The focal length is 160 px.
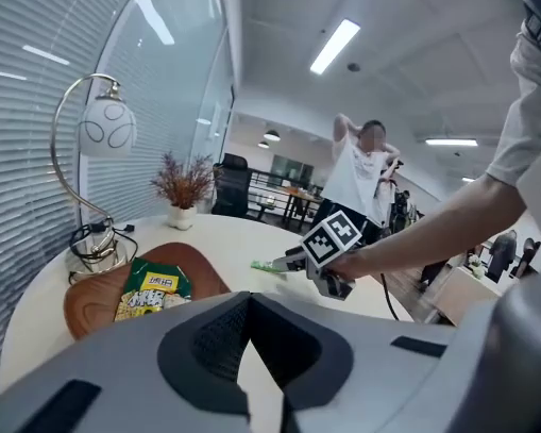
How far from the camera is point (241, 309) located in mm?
92

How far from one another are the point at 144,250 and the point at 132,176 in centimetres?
45.5

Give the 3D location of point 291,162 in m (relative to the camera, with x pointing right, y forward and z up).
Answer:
(0.526, 3.762, 1.300)

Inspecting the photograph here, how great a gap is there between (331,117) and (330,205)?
9.422 feet

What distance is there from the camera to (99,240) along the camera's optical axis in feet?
0.825

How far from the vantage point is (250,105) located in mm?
2858

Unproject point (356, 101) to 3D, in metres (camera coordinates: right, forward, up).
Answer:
(1.920, 2.869, 2.437)

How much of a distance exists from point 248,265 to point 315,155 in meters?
3.835

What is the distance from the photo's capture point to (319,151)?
3699 millimetres

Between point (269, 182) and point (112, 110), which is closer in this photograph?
point (112, 110)

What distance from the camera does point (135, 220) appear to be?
45.8cm

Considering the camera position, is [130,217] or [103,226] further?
[130,217]

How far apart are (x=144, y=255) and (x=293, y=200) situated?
124.01 inches

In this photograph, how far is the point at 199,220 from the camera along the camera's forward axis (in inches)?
24.96

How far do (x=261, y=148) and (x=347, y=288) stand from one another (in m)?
3.778

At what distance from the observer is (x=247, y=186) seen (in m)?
1.863

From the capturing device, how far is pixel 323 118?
3.060m

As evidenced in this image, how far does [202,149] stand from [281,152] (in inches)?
96.68

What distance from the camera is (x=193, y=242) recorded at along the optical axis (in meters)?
0.472

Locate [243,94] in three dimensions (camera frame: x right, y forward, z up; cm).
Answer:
(-47.3, 274.7, 248.5)

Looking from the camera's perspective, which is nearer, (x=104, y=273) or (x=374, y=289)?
(x=104, y=273)

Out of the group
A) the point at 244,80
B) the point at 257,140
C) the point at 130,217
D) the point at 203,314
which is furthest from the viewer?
the point at 257,140

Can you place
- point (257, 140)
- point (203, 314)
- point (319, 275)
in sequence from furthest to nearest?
point (257, 140)
point (319, 275)
point (203, 314)
